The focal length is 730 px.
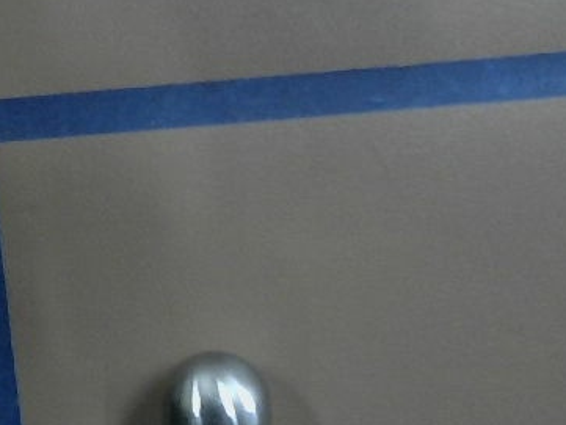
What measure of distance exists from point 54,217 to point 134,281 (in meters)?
0.023

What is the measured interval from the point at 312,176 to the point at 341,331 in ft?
0.119

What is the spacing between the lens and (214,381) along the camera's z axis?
15.7 centimetres

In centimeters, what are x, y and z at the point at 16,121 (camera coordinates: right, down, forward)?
(-6.0, -2.0, 15.9)

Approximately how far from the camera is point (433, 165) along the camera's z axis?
0.165m

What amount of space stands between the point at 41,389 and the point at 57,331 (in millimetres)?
14

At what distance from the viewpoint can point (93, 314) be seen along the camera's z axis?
6.57 inches

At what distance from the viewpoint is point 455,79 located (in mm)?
162

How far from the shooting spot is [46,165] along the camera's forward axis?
0.528 ft

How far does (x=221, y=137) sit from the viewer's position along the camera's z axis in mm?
162

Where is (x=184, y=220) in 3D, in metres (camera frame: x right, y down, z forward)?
(-0.022, 0.002, 0.164)

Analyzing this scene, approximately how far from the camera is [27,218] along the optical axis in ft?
0.534

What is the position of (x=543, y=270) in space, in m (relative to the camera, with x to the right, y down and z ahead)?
(0.058, 0.013, 0.169)

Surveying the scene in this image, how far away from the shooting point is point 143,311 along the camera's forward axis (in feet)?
0.549

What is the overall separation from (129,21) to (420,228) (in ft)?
0.261

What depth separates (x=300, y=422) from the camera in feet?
0.568

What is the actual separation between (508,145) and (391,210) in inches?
1.17

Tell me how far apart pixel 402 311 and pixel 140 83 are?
0.257 ft
